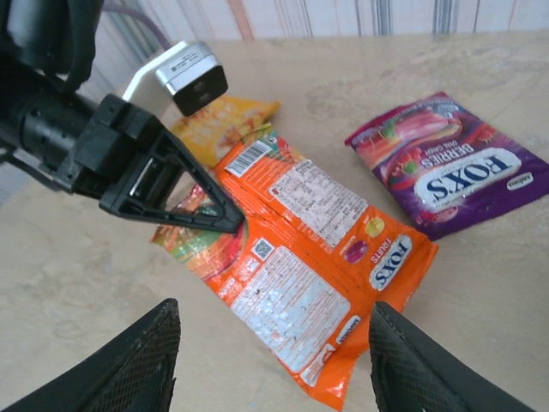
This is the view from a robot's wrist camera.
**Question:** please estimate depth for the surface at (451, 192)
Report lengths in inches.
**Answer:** 11.6 inches

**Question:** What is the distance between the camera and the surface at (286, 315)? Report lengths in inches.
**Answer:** 8.5 inches

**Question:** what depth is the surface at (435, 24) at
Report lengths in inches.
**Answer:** 18.6 inches

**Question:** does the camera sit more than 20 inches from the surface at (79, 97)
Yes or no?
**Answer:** no

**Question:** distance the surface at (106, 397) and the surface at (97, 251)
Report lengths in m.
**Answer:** 0.430 metres

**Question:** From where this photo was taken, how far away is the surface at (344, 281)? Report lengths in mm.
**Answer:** 222 millimetres

